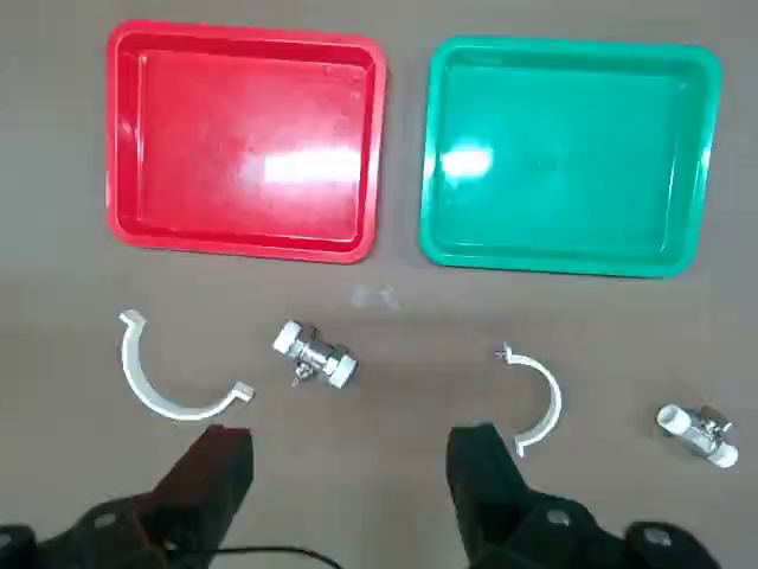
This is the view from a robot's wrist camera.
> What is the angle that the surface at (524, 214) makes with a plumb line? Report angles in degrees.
89
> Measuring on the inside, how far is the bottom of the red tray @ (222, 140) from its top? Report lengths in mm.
24
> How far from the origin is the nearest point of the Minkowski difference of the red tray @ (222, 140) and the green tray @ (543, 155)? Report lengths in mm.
52
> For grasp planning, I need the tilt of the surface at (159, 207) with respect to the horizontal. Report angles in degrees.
0
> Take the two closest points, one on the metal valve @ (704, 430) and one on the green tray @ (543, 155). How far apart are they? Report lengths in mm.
171
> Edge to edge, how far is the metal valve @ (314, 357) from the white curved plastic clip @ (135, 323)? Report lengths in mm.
57
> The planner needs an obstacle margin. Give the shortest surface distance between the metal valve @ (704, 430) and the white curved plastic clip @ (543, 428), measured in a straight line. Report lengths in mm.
127
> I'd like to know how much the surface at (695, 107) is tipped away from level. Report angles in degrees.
65
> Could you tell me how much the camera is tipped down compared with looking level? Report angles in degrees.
82
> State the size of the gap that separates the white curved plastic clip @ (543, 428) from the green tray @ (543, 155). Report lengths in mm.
98
